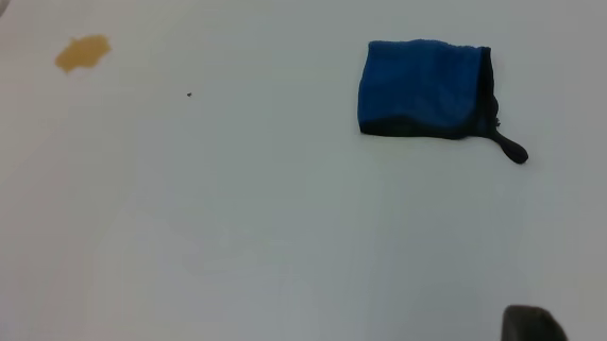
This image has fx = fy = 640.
1. How long is the stain at (86, 51) in actual size (millimetres)?
49 mm.
2. If I'm looking through this camera, how far away is the stain at (86, 51) (millimetres)?
623 mm.
